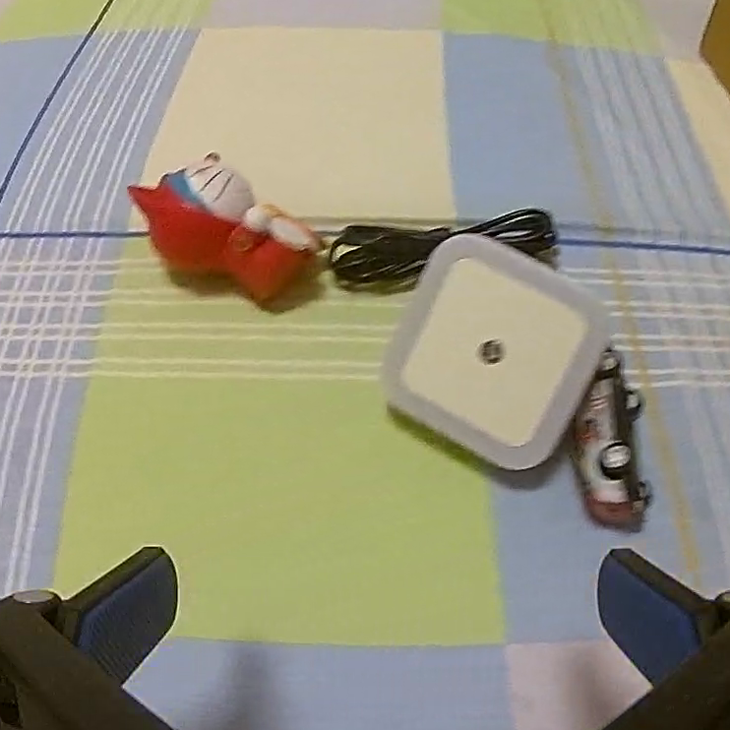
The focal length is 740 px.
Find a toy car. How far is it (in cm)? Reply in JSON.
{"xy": [615, 493], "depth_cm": 22.6}
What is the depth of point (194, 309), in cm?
28.2
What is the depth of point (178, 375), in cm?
26.5
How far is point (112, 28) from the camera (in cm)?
38.8
